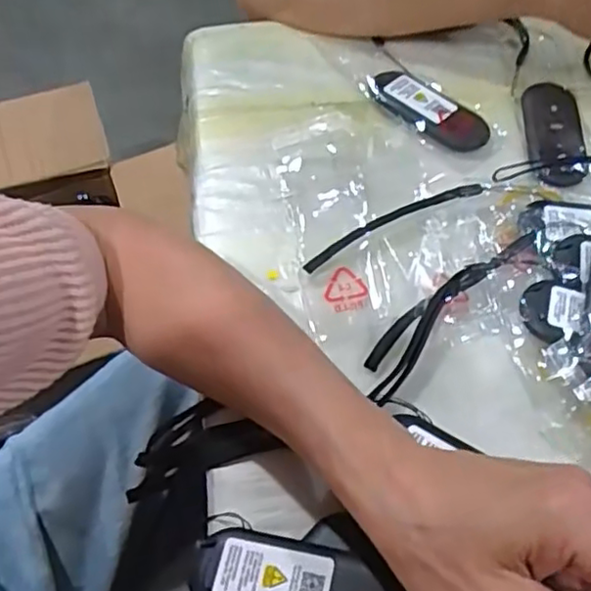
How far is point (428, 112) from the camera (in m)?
0.457
